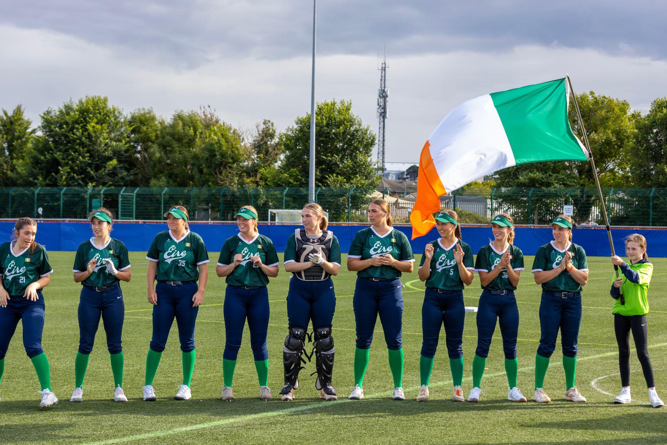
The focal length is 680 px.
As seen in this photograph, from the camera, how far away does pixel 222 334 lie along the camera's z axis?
10.7 m

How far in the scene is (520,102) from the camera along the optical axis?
295 inches

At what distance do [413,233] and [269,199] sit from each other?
27363 mm

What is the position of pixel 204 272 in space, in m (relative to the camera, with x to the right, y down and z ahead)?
(-1.34, 0.52, 7.11)

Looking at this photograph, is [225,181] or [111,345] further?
[225,181]

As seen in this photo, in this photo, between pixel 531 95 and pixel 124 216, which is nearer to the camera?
pixel 531 95

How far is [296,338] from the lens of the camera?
7069mm

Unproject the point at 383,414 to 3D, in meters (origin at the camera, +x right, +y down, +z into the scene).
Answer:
(0.46, 1.76, 6.26)

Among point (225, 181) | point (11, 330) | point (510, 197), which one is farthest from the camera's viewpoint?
point (225, 181)

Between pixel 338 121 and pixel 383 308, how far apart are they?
120ft

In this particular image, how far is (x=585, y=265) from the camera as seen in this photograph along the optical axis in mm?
6928

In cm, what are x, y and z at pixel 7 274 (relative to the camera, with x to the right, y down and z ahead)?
(-318, 51, 665)

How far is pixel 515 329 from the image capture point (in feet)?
22.4

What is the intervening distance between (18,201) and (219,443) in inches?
1395

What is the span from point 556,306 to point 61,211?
110 ft

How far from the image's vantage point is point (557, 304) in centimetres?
684

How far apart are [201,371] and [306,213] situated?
2557mm

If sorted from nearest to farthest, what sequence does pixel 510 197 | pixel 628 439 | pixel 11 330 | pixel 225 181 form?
pixel 628 439 < pixel 11 330 < pixel 510 197 < pixel 225 181

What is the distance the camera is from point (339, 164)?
42.3 m

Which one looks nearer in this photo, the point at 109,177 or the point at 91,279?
the point at 91,279

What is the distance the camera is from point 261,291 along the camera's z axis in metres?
7.02

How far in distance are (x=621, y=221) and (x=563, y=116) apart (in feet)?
84.5

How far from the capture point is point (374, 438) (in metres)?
5.54
